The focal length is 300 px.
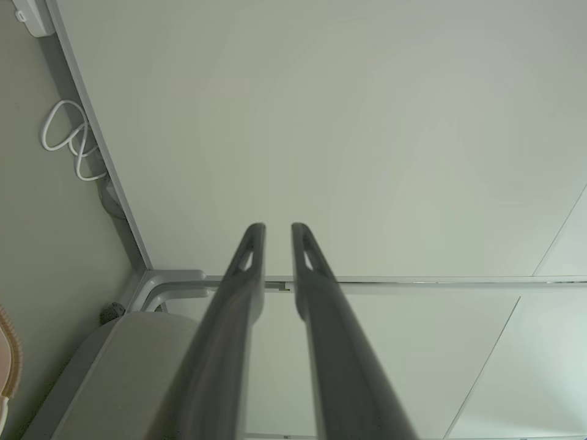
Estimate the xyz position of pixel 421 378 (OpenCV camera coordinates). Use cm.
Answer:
(51.8, 64.2, 122.4)

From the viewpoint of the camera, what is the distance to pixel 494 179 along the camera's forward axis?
72.8 centimetres

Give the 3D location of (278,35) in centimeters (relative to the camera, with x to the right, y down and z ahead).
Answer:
(-2.8, -35.4, 55.8)

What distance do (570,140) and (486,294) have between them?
504 millimetres

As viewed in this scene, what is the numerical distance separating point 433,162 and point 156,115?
644mm

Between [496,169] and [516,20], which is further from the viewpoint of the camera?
[496,169]

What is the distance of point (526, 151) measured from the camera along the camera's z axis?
0.684m

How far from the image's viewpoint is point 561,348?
3.546 feet

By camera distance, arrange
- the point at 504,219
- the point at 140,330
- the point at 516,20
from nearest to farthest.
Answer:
the point at 516,20 < the point at 140,330 < the point at 504,219

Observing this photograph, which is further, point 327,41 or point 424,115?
point 424,115

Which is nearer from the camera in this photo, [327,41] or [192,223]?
[327,41]

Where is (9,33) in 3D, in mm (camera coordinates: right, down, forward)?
(-529, -348, 510)

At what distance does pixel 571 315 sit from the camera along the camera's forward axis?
97.8 centimetres

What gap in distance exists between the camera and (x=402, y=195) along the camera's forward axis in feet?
2.488

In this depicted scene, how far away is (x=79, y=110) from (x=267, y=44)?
1.612 feet

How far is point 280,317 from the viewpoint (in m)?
1.042

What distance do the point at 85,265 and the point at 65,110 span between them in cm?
37.4

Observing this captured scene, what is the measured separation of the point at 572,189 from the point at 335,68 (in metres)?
0.672

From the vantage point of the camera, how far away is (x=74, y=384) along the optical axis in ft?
1.846

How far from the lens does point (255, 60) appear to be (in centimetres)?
58.4

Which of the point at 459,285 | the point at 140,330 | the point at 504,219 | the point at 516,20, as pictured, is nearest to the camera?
the point at 516,20

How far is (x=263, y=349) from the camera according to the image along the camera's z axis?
3.767 ft

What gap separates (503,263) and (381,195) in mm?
453
